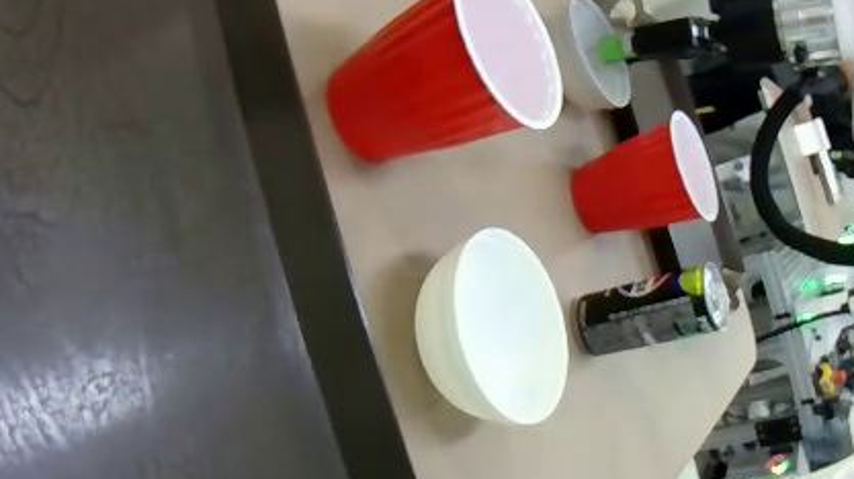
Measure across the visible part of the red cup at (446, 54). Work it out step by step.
Physical size ~ 12.4 cm
Edges: (330, 78), (547, 34)
Size in the image = sqrt((547 - 330)**2 + (78 - 34)**2) = 221 px
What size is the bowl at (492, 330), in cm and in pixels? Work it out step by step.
Physical size ~ 10.3 cm
Edges: (475, 237), (506, 423)
Size in the image = sqrt((506 - 475)**2 + (423 - 237)**2) = 189 px
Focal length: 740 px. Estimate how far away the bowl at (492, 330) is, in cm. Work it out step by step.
Distance = focal length * physical size / size in the image = 740 * 10.3 / 189 = 40.3 cm
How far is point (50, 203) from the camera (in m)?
0.251
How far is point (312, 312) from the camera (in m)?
0.352
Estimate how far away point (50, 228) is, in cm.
24.8
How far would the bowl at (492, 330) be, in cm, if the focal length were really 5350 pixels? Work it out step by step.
Distance = focal length * physical size / size in the image = 5350 * 10.3 / 189 = 291.6 cm
